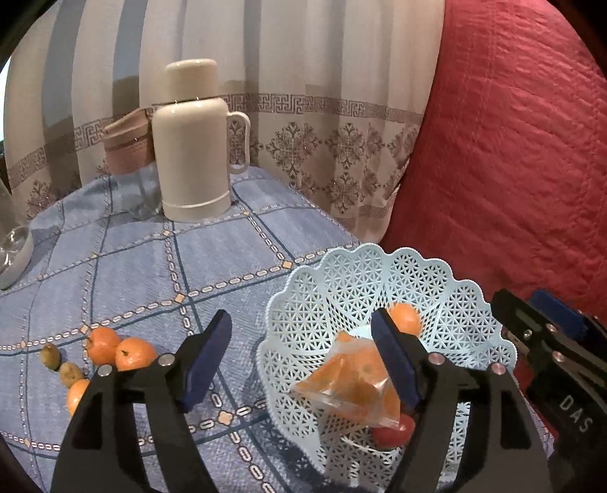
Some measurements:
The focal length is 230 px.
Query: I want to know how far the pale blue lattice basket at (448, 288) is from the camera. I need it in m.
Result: 0.207
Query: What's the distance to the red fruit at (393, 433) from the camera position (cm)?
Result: 10.6
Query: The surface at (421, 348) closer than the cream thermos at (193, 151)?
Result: yes
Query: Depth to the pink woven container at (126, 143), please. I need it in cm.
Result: 23.9
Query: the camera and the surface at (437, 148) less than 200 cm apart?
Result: yes
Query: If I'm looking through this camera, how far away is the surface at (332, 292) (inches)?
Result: 8.4
